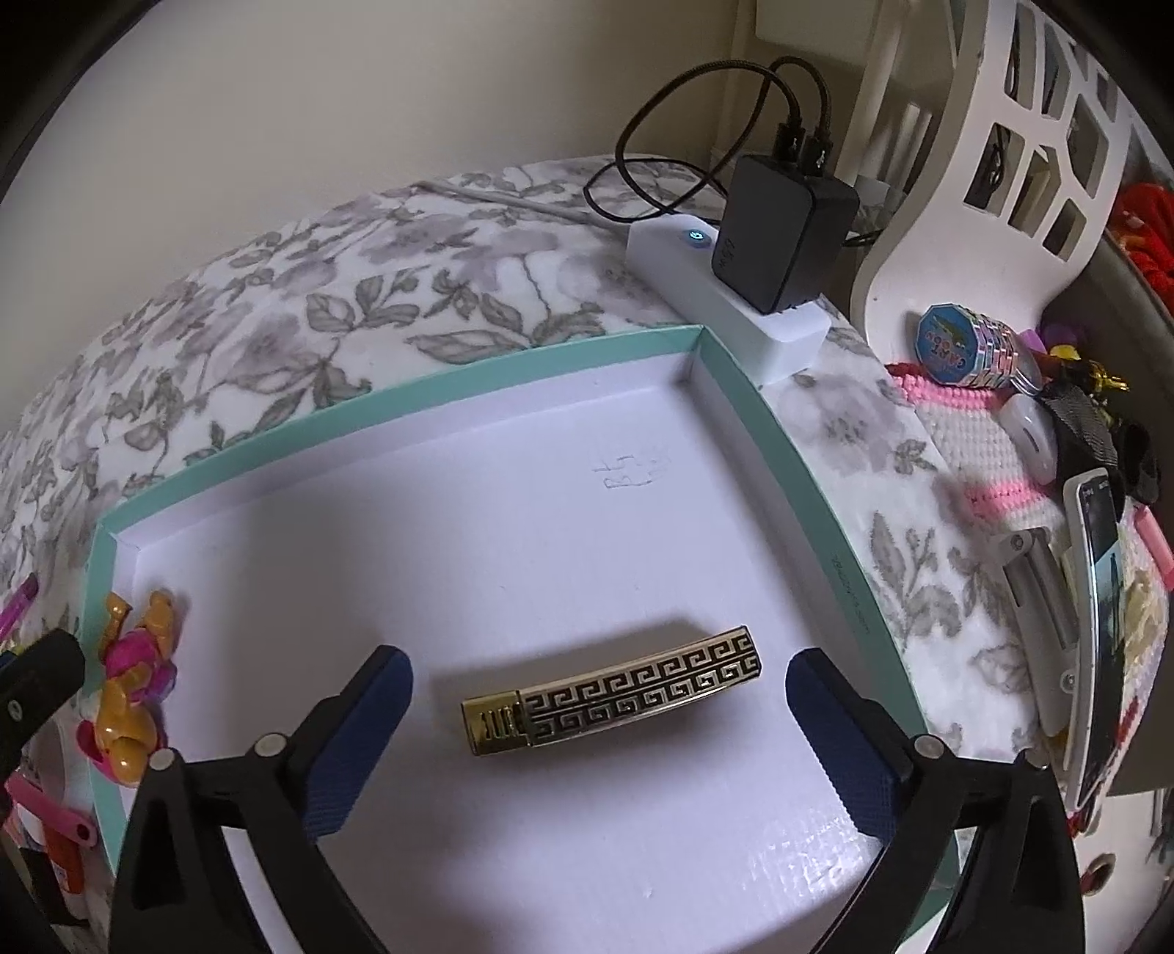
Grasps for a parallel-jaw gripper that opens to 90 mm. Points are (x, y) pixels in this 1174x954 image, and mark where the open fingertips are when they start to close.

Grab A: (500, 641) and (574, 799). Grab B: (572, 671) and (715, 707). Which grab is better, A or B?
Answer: A

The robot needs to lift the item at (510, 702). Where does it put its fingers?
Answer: [[594, 637], [631, 761]]

